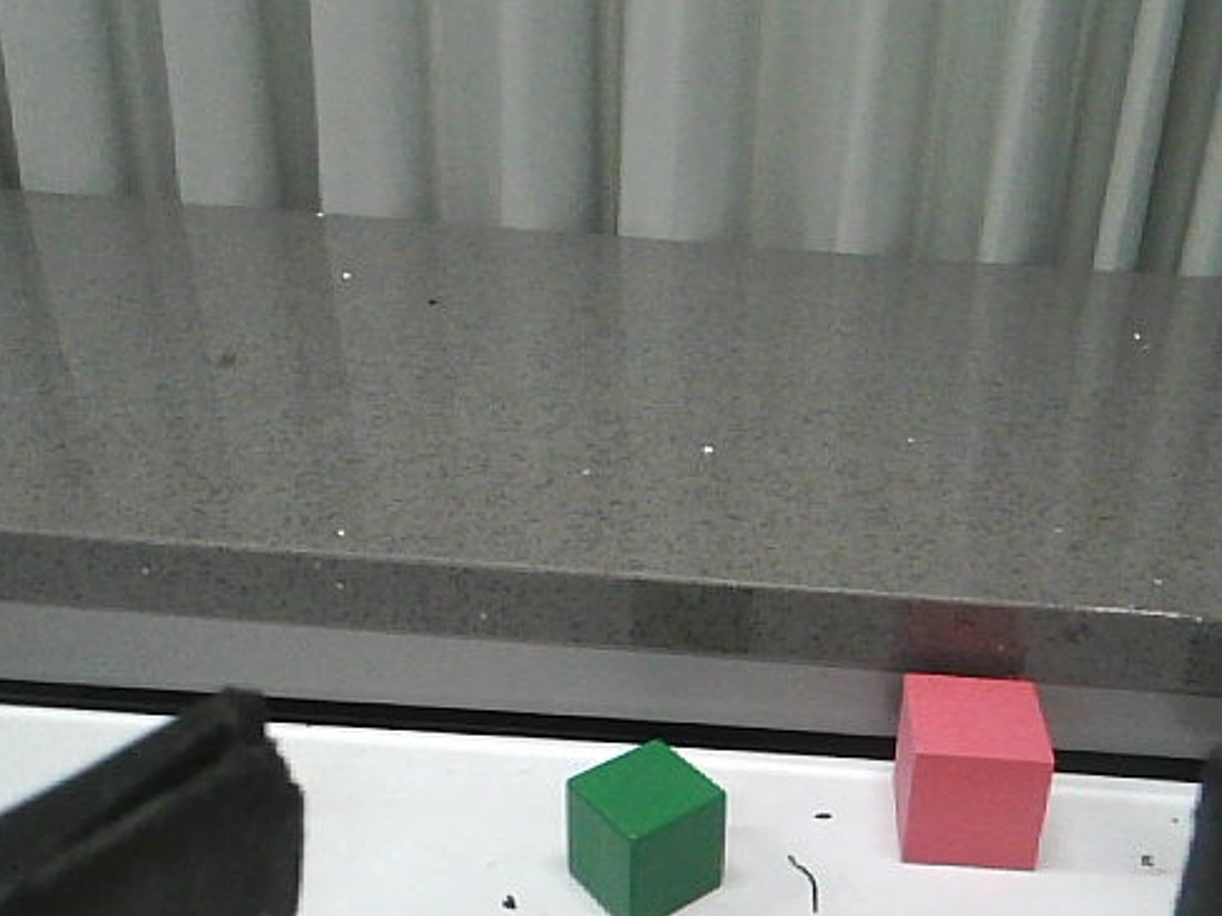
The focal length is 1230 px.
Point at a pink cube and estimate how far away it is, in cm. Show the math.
Position in the image: (972, 739)
Endpoints: (968, 863), (979, 680)
Apparent span = √((979 − 968)² + (863 − 680)²) = 183 px
Real span ≈ 8.0 cm
Distance = focal length × real span / apparent span = 1230 × 8.0 / 183 = 53.8 cm
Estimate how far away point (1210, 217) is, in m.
1.098
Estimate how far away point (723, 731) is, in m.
0.610
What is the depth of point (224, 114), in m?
1.104
